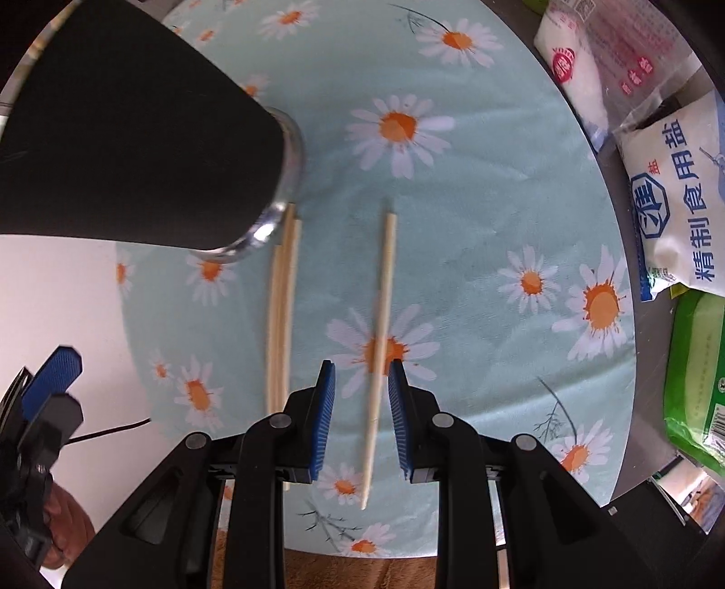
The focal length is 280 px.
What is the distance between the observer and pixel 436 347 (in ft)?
0.540

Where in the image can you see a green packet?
(697, 384)

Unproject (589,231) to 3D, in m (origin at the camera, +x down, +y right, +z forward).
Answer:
(-0.046, 0.152, 0.132)

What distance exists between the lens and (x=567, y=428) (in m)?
0.143

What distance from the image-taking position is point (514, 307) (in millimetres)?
151

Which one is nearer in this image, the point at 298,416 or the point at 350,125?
the point at 298,416

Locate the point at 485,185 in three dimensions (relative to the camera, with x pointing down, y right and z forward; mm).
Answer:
(-72, 79, 150)

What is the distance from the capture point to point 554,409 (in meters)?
0.146

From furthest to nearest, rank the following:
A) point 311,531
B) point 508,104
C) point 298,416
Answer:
point 311,531 > point 508,104 > point 298,416

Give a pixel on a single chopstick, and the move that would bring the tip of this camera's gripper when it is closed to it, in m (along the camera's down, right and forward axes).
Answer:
(382, 326), offset (-0.021, 0.013, 0.042)

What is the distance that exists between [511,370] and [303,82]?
0.861 ft

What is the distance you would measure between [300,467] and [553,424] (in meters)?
0.179

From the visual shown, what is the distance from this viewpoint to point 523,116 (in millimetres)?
136

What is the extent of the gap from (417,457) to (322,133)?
19.8 cm

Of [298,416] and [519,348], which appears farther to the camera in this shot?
[519,348]

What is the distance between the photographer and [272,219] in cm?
17.7

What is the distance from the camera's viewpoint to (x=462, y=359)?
0.161 metres

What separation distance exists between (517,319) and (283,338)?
153 mm

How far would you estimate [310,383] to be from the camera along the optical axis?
7.28 inches
